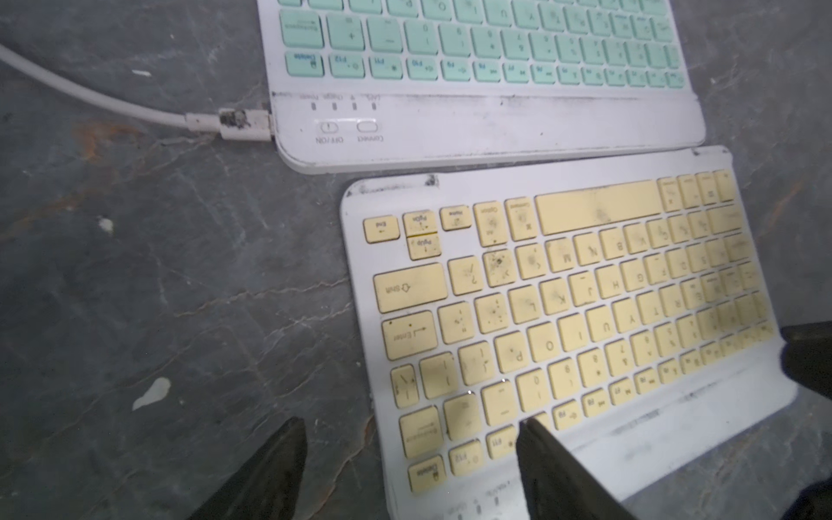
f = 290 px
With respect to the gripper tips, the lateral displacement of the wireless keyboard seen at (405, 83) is 0.003 meters left.
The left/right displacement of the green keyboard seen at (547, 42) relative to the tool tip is 0.071 meters right.
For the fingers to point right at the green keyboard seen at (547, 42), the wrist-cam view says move up.
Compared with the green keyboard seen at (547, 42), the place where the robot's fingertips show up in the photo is lower.
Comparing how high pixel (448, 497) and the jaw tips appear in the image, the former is lower.
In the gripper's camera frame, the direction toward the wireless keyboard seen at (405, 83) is up.
